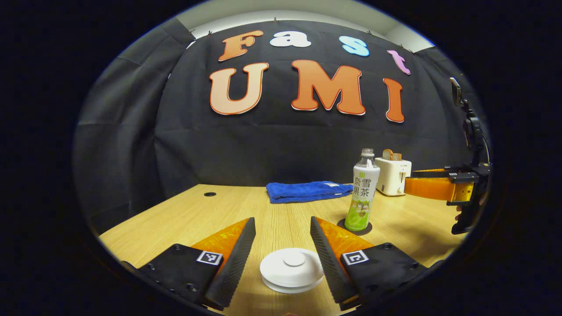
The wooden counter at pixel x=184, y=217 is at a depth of 0.32 m.
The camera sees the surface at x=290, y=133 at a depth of 0.63 m.
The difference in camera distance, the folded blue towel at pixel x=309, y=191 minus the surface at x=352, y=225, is 0.26 m.
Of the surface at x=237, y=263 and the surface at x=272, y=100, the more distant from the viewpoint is the surface at x=272, y=100.
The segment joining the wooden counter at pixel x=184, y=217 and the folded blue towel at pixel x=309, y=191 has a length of 0.47 m.
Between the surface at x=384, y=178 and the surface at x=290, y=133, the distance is 0.48 m.
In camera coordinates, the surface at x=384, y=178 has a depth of 0.46 m.
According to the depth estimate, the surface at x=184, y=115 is 0.61 m from the camera.
